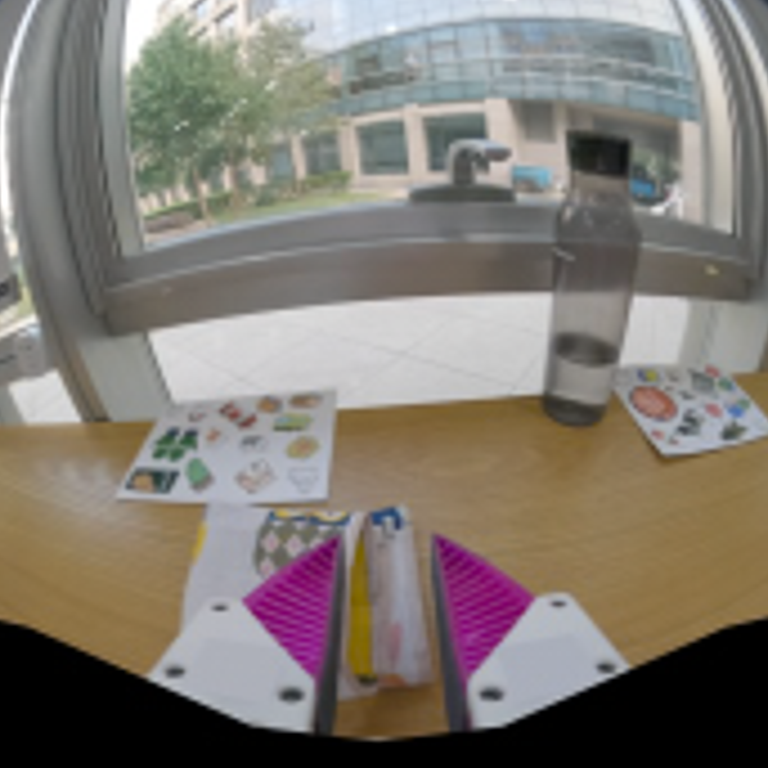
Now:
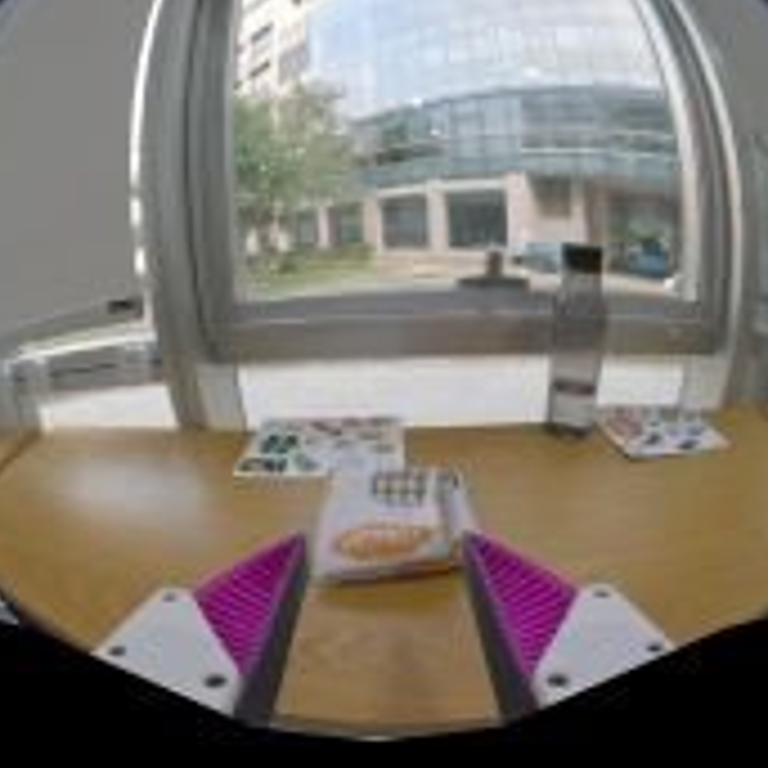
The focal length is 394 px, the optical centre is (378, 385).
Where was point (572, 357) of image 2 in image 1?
[584, 300]
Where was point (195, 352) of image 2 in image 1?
[82, 328]
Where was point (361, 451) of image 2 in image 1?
[273, 453]
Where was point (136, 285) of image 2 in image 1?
[9, 264]
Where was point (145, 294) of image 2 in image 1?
[20, 272]
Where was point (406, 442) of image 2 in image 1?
[336, 435]
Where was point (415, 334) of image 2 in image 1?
[349, 274]
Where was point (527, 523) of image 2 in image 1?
hidden
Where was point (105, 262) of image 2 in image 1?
out of view
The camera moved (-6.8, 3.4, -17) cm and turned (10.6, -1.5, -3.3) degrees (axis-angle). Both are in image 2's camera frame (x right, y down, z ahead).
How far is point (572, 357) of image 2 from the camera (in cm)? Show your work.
Match in image 1: (584, 300)
Lens distortion: too large to triangulate
Depth by eye: about 44.4 cm
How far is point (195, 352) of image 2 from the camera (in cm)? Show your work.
Match in image 1: (82, 328)
Lens distortion: too large to triangulate
Depth by eye: about 55.5 cm
